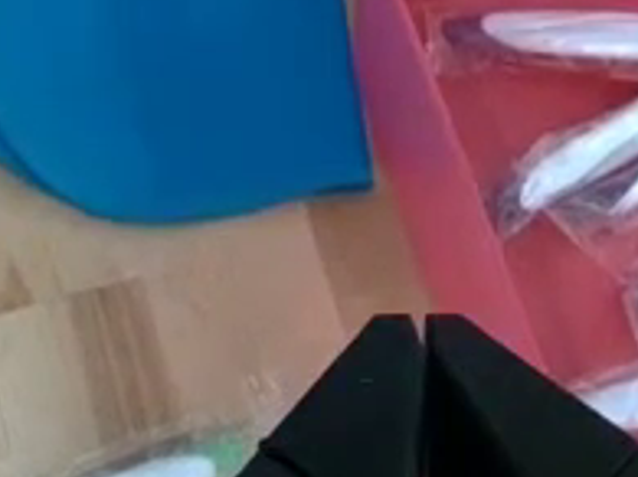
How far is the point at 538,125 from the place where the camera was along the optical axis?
0.932 ft

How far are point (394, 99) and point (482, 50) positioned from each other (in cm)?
5.1

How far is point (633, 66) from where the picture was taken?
28.4 centimetres

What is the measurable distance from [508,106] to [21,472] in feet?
0.501

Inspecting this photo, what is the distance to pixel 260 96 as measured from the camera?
275 mm

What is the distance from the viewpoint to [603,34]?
28.3 centimetres

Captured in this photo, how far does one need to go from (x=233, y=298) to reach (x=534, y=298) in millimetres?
76

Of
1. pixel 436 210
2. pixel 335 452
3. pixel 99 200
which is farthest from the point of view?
pixel 99 200

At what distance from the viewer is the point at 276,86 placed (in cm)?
27.7

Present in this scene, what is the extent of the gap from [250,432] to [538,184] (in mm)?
95

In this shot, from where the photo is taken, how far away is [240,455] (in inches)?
9.99

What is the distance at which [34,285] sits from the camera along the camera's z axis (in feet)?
0.847

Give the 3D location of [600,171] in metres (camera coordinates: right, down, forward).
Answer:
(0.073, -0.018, 0.277)

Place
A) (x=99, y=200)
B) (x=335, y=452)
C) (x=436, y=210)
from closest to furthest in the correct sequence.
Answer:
(x=335, y=452) < (x=436, y=210) < (x=99, y=200)

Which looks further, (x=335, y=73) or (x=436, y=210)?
(x=335, y=73)

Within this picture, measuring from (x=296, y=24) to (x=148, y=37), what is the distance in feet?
0.127

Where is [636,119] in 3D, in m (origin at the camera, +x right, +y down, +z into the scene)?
(0.084, -0.032, 0.279)

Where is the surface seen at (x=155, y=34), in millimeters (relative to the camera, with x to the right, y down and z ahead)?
(-42, -53, 276)

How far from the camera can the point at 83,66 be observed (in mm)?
271

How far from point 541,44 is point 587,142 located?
0.029m

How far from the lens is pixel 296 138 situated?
10.78 inches
